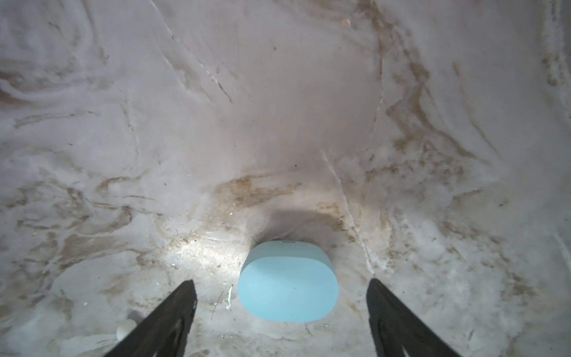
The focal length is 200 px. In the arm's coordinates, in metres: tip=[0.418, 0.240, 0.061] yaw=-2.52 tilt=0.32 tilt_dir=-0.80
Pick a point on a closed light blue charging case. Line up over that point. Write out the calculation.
Closed light blue charging case: pixel (287, 282)
Spot straight below the gripper: (284, 269)
Error right in the image ~ 0.002 m
Error up in the image ~ -0.008 m
Image right, in the arm's axes = (cos(yaw), sin(yaw)) = (cos(-2.52), sin(-2.52)) = (-0.813, -0.582)
Image up, in the arm's axes = (-sin(yaw), cos(yaw)) = (0.582, -0.813)
Move = error right * image right + error up * image up = 0.002 * (-0.813, -0.582) + (-0.008) * (0.582, -0.813) = (-0.006, 0.005) m
Goal = tip + move = (0.418, 0.240) + (-0.006, 0.005) = (0.412, 0.245) m
Length of the move = sqrt((-0.006)**2 + 0.005**2) = 0.008 m
Lined up before moving (within 0.02 m)? 0.008 < 0.02, so yes
